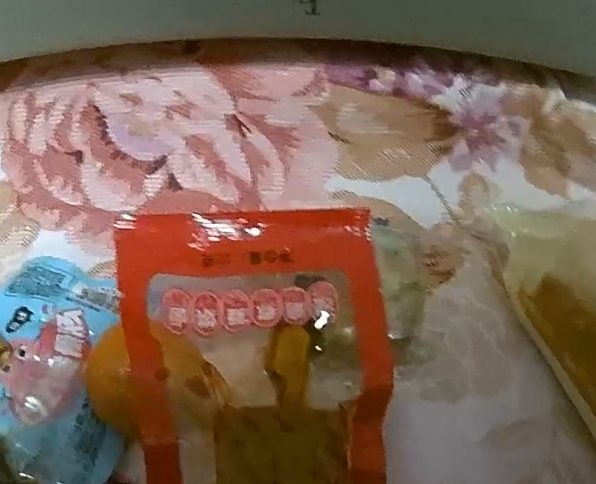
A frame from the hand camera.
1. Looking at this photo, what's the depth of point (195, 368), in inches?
It's about 5.6 inches away.
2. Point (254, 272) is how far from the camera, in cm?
Its depth is about 16.3 centimeters.
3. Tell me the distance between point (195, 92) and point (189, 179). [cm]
Close to 3.6 centimeters.
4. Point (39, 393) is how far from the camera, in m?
Looks like 0.150 meters.
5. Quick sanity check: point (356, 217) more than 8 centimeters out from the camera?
Yes.
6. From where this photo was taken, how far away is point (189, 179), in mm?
The camera is 229 millimeters from point (189, 179).
